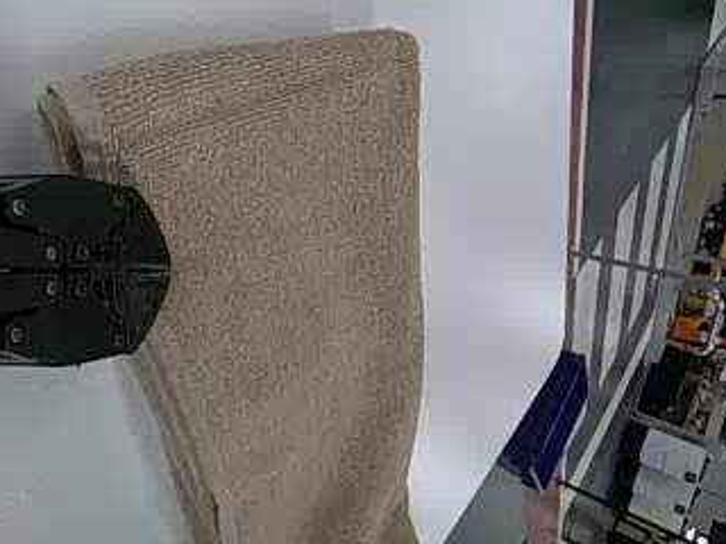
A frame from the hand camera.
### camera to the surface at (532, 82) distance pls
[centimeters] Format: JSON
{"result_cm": 44.4}

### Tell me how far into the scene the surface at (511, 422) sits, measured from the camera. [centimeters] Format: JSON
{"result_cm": 64.5}

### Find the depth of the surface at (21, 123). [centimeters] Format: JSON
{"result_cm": 16.6}

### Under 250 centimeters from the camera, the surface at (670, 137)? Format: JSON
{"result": false}

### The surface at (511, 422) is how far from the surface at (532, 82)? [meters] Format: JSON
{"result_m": 0.417}

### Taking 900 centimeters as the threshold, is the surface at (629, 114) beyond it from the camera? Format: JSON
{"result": false}

